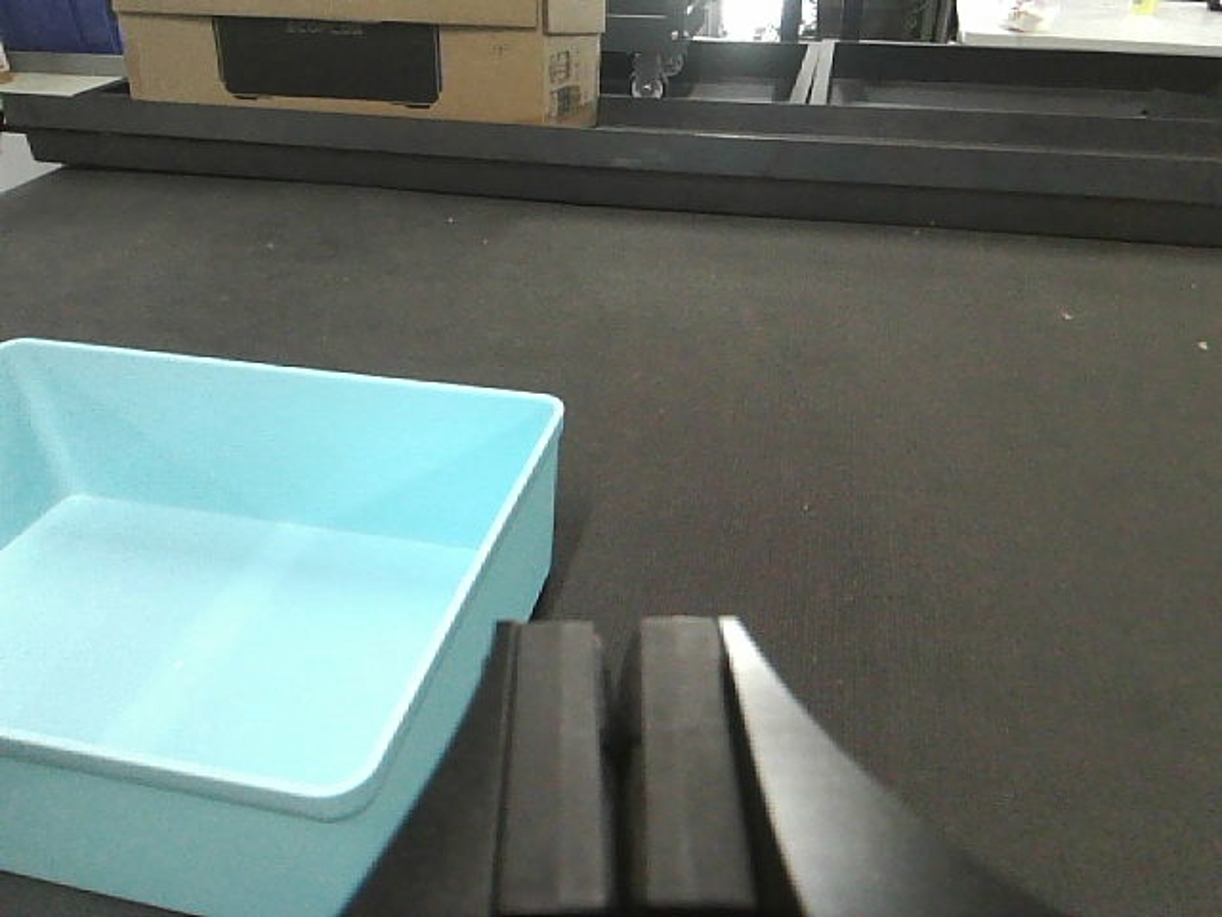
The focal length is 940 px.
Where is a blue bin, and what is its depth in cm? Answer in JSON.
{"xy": [86, 33], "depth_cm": 166.7}
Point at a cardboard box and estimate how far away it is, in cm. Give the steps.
Pixel: (510, 62)
Opposite edges: (126, 63), (598, 63)
Apparent span = 598 - 126 = 472 px
Physical span ≈ 51.8 cm
Distance from the camera = focal length × physical span / apparent span = 940 × 51.8 / 472 = 103.2 cm
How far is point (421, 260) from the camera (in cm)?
87.1
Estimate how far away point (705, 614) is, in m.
0.48
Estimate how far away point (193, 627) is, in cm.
47.5
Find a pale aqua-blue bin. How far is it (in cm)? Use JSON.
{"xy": [264, 562], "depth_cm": 51.5}
